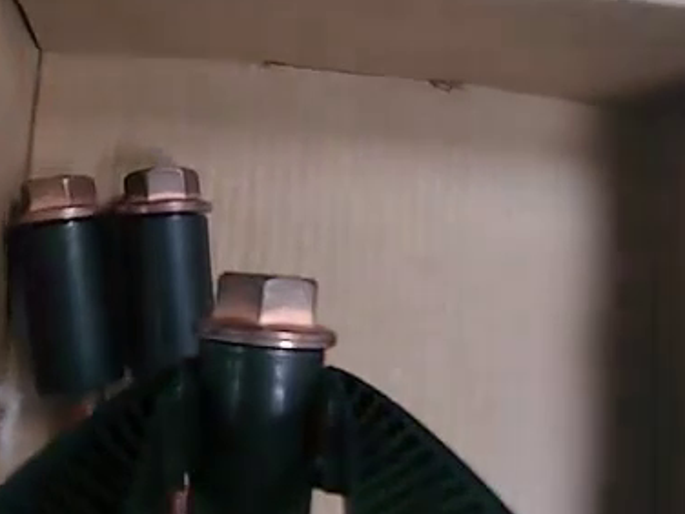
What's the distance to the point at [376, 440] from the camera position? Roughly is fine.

11 cm.

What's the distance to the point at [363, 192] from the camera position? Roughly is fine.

18 cm.

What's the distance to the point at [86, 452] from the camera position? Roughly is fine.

10 cm.

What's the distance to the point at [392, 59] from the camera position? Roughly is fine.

17 cm.

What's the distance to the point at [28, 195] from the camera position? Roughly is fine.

15 cm.

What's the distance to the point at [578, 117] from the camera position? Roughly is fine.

19 cm.

